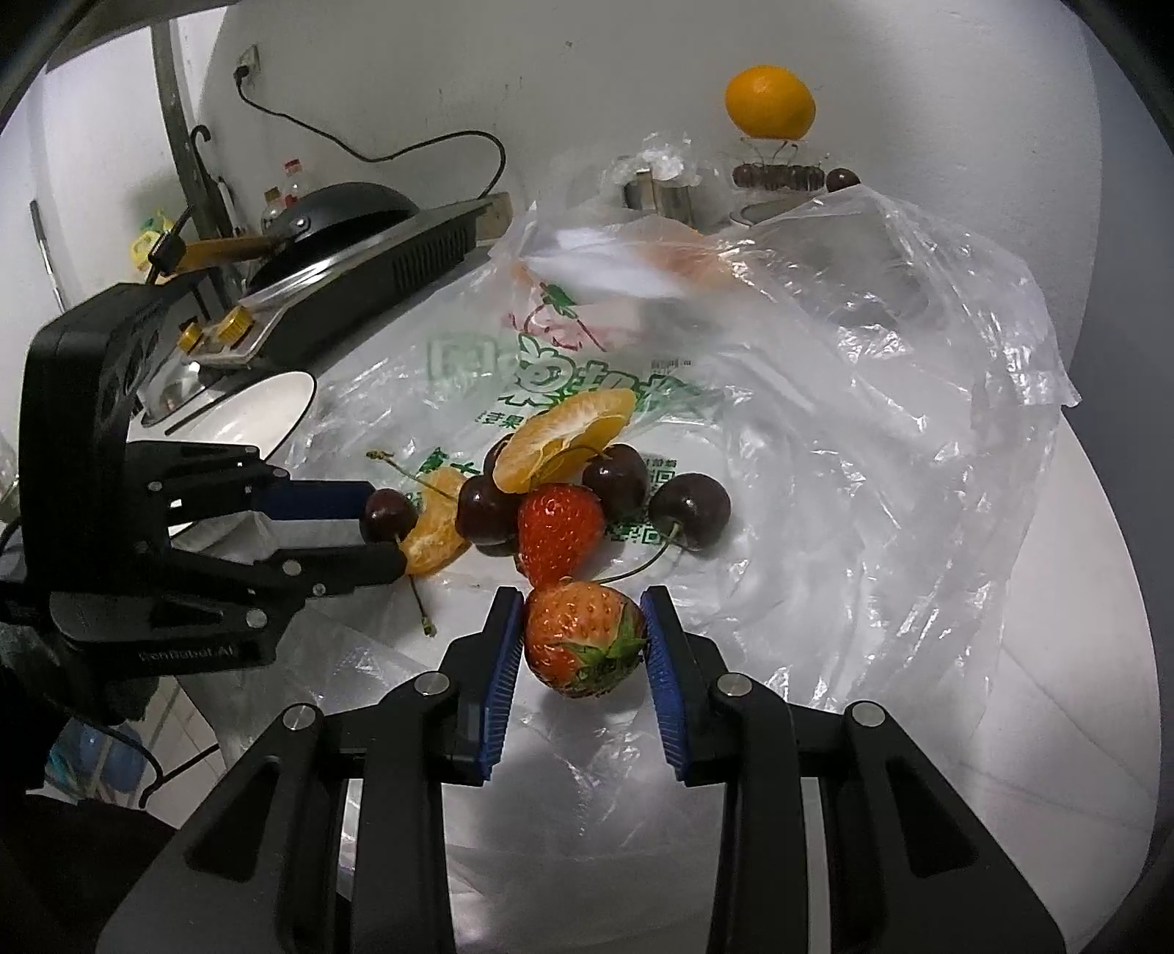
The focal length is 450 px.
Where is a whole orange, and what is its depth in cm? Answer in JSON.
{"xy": [768, 111], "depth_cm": 29.7}
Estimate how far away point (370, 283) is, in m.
0.415
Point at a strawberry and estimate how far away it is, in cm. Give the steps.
Location: (560, 518)
Edges: (519, 536), (602, 536)
Apparent size = 602 - 519 = 83 px
Physical size ≈ 2.9 cm
Depth = focal length * physical size / apparent size = 450 * 2.9 / 83 = 15.7 cm
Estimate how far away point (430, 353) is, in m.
0.243
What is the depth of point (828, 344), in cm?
13.8
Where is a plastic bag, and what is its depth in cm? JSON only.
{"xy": [858, 362], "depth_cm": 13.1}
